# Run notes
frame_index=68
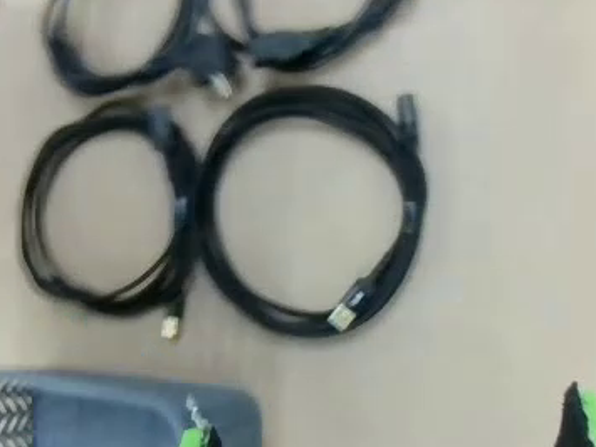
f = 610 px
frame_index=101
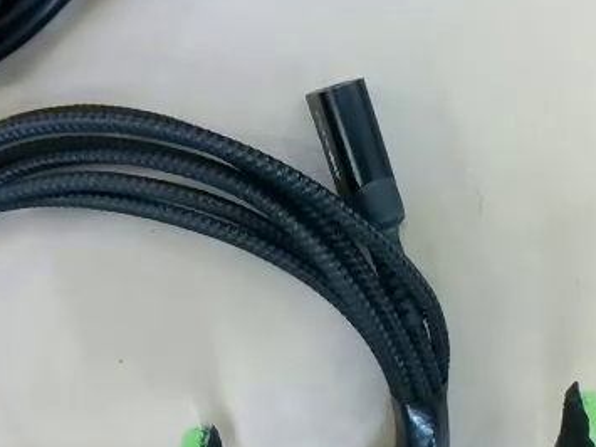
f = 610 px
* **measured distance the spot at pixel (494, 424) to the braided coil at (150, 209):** 10.5 cm.
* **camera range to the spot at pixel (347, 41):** 13.1 cm.
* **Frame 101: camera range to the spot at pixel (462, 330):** 14.6 cm.
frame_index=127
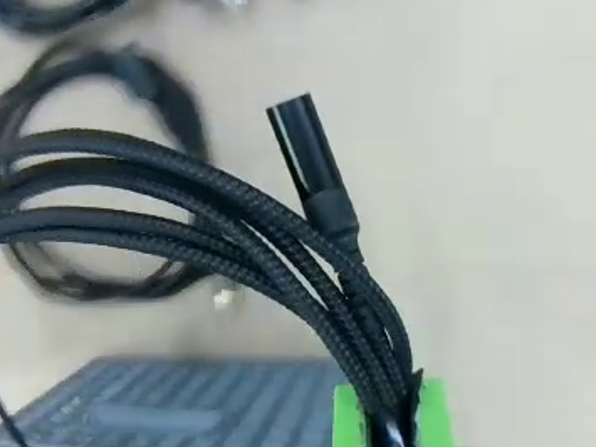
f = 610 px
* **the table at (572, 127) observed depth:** 28.9 cm.
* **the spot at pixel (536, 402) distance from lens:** 33.1 cm.
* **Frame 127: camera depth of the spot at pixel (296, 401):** 31.0 cm.
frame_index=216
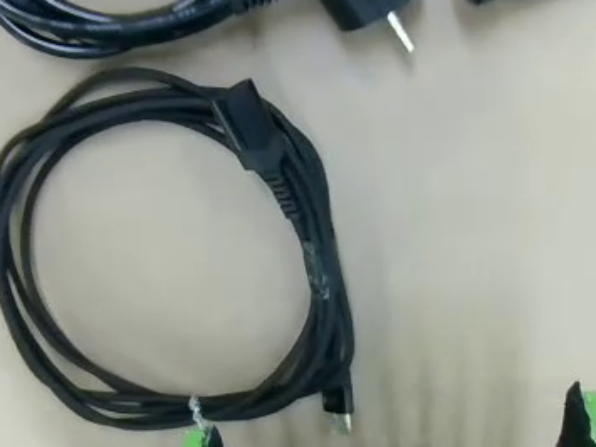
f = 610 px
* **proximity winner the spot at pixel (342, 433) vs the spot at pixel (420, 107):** The spot at pixel (420, 107).
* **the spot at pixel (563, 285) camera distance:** 24.7 cm.
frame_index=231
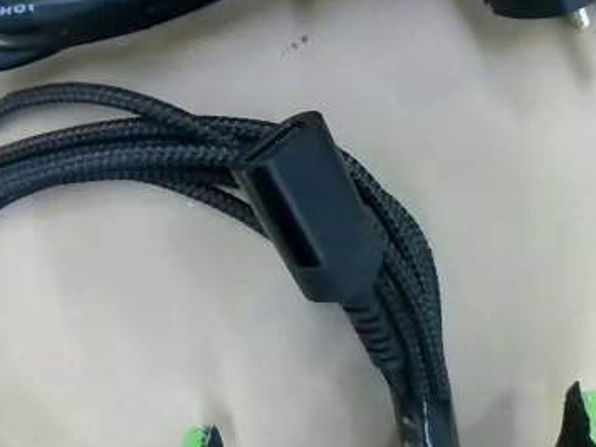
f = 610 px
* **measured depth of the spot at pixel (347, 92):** 12.6 cm.
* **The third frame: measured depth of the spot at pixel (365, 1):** 29.8 cm.
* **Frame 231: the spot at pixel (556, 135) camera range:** 12.5 cm.
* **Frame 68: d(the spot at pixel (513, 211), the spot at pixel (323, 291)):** 13.5 cm.
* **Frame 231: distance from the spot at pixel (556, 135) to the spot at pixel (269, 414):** 9.9 cm.
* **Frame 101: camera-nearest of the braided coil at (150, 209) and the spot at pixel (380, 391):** The braided coil at (150, 209).
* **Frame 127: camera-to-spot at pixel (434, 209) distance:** 31.9 cm.
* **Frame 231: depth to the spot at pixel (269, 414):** 15.3 cm.
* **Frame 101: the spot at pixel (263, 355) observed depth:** 15.0 cm.
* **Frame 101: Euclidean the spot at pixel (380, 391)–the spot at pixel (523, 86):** 8.3 cm.
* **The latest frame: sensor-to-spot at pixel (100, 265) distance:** 14.3 cm.
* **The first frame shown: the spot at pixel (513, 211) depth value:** 37.2 cm.
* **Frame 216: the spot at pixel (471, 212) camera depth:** 24.5 cm.
